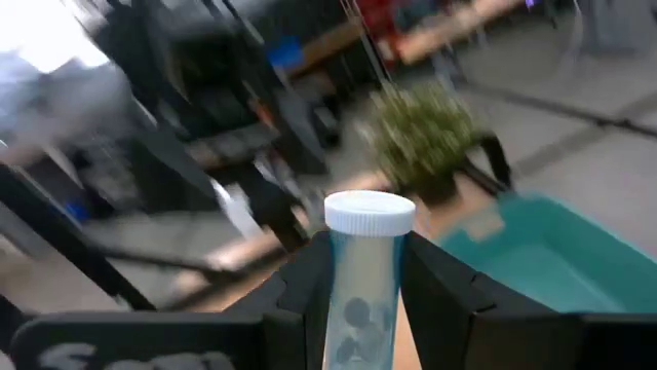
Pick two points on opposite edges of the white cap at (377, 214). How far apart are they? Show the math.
Actual size ≈ 2.4 cm
Endpoints: (325, 210), (414, 217)
Size in the image = √((414 − 325)² + (217 − 210)²) = 89 px
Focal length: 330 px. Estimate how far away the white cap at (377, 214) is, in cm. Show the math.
Distance = focal length × actual size ÷ size in the image = 330 × 2.4 ÷ 89 = 8.9 cm
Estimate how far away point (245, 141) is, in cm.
23.3
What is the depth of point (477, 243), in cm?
41.4
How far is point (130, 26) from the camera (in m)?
0.229
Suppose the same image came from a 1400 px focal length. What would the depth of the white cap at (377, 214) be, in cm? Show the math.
Distance = focal length × actual size ÷ size in the image = 1400 × 2.4 ÷ 89 = 37.8 cm
